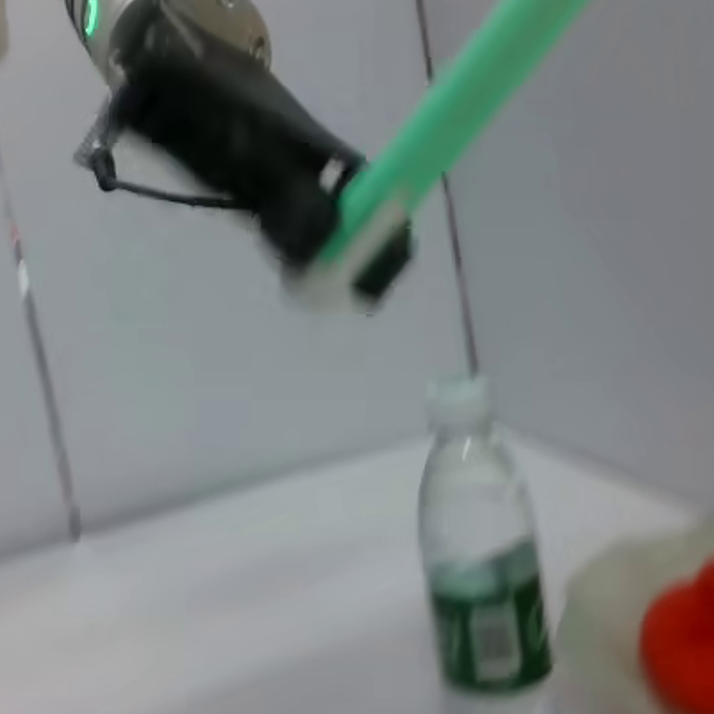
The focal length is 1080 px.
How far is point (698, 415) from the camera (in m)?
0.77
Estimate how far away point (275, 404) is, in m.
1.02
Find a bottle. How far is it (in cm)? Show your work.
Pixel: (477, 525)
Edge pixels: (424, 558), (535, 541)
Size in the image = √((535 - 424)² + (558 - 541)²) = 112 px
True size ≈ 5.6 cm
Distance = focal length · true size / size in the image = 1080 · 5.6 / 112 = 54.0 cm
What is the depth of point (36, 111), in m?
0.92
